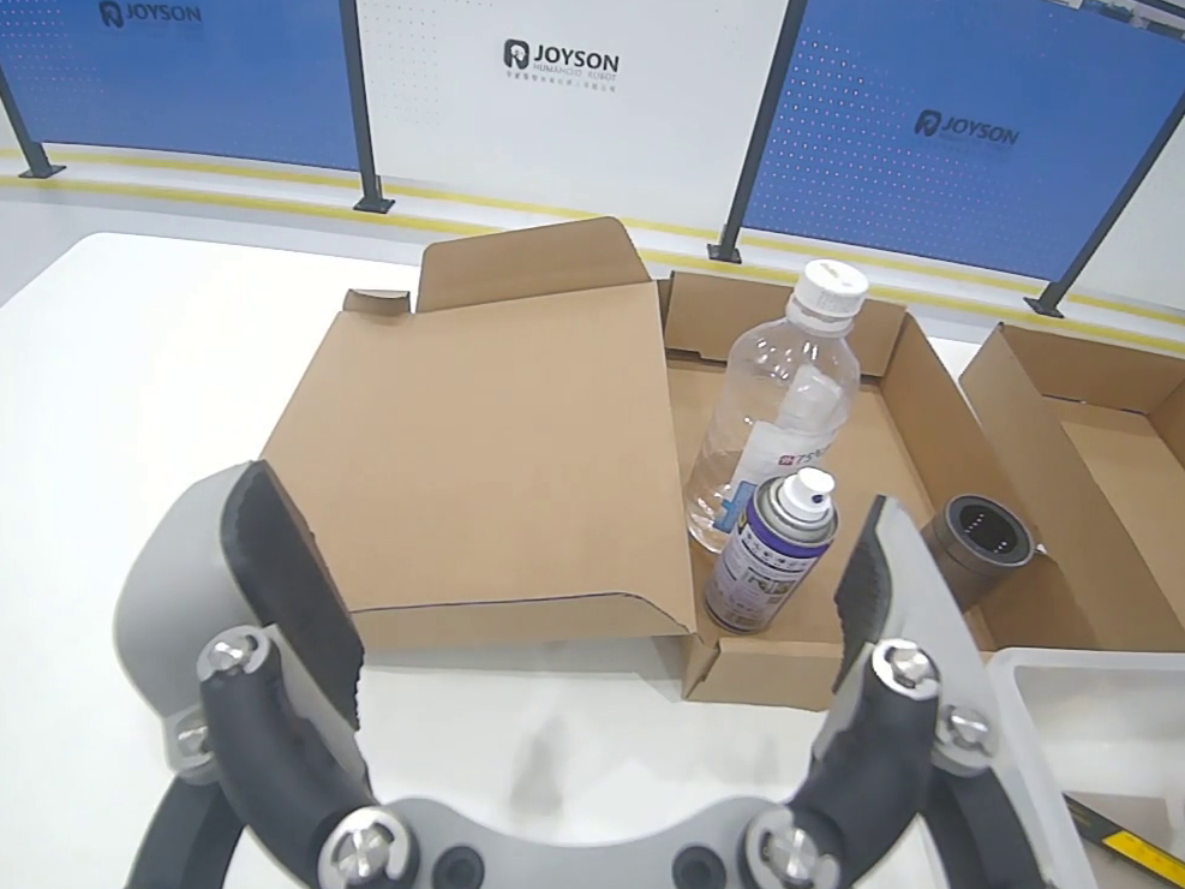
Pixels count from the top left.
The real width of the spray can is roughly 0.041 m.
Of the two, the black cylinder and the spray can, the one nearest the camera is the spray can.
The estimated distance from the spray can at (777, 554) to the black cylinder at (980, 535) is 0.146 m.
